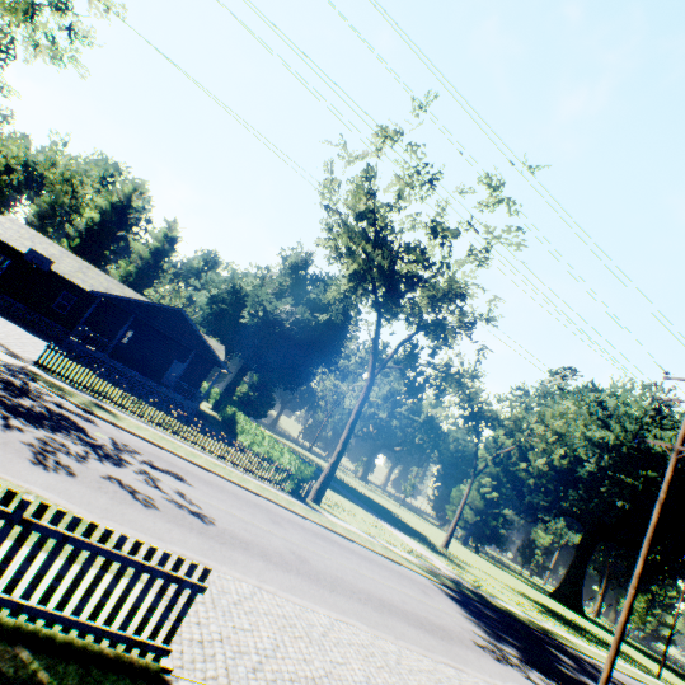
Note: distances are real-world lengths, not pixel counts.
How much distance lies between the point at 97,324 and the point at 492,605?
34292 millimetres

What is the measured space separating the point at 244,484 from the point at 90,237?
58.3 meters

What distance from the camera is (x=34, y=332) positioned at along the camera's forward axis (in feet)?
92.9

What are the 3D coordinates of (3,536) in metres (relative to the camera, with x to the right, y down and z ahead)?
(-3.73, 2.13, 4.38)

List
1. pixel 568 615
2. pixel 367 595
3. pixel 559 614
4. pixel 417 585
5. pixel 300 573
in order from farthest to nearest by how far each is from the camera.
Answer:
pixel 568 615 → pixel 559 614 → pixel 417 585 → pixel 367 595 → pixel 300 573

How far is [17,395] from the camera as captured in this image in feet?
40.5

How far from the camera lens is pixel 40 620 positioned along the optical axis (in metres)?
4.67

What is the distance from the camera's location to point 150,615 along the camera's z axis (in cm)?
510

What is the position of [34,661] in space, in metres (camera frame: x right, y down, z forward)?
(-3.27, 3.38, 4.27)

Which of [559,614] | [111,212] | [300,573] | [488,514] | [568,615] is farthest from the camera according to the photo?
[488,514]

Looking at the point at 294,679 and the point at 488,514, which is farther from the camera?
the point at 488,514

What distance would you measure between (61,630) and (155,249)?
235 feet

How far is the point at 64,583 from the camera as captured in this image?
216 inches

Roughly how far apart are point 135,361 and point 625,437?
5786 cm

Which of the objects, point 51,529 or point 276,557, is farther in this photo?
point 276,557

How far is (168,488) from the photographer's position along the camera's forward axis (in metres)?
12.1

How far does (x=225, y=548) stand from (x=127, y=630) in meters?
4.93

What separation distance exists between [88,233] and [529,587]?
3300 inches

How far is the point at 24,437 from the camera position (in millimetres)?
9668

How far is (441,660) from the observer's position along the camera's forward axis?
11226mm

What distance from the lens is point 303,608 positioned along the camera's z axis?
9336mm

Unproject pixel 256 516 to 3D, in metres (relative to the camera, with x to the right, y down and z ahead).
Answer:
(-3.13, 6.22, 14.59)

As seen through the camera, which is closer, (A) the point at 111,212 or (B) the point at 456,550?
(B) the point at 456,550
